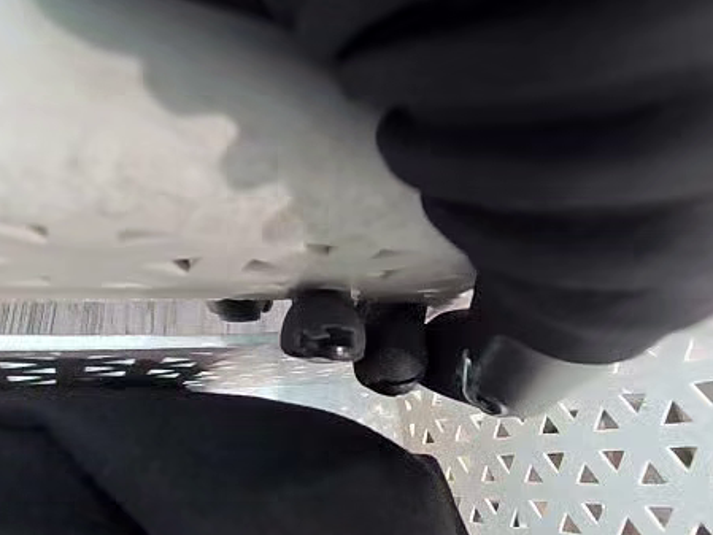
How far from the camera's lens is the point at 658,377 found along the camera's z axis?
0.134 m

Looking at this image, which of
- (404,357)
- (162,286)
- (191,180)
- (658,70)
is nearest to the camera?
(658,70)

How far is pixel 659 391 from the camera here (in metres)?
0.133

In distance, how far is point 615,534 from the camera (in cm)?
13.5

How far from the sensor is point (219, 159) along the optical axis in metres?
0.064

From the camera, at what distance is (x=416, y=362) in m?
0.111

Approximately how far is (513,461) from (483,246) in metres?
0.129

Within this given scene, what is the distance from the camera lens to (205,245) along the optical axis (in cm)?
7.7

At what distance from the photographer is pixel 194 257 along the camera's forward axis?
8.0 centimetres

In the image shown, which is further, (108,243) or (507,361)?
(507,361)

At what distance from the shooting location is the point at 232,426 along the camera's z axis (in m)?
0.093

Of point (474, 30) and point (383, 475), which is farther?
point (383, 475)

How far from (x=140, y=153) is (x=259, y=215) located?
0.78 inches

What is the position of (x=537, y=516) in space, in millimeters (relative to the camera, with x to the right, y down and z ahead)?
(60, 83, 156)

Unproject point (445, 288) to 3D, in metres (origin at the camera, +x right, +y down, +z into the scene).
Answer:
(0.020, 0.005, 0.111)

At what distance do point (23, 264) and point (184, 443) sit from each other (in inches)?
1.61

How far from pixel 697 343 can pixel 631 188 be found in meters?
0.102

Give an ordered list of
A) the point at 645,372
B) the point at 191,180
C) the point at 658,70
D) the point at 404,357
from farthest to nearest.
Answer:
the point at 645,372
the point at 404,357
the point at 191,180
the point at 658,70

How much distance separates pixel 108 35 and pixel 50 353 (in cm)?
6.0

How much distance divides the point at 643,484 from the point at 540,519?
39mm

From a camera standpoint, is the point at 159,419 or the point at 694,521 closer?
the point at 159,419

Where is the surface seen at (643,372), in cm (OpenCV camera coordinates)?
(8.2, 3.0, 13.9)

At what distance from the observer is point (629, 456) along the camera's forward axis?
0.136 m
